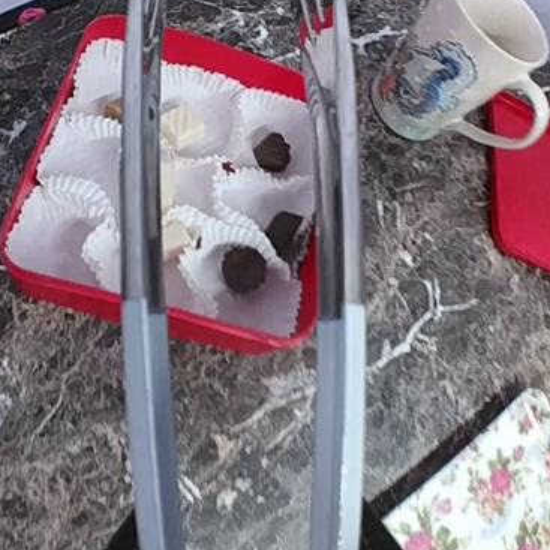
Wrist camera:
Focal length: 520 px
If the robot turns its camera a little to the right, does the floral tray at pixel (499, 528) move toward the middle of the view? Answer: yes
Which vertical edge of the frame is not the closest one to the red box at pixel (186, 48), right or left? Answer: right
